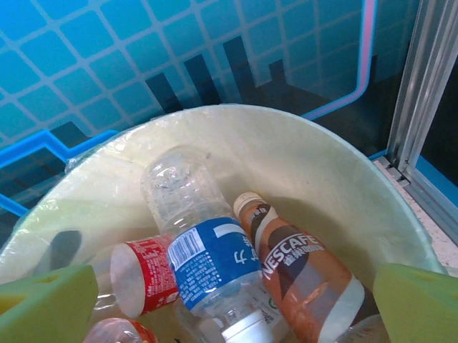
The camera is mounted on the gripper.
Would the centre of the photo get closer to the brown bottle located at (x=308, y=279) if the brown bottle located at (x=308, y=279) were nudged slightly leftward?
yes

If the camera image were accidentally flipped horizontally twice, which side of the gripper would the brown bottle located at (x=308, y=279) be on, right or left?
right

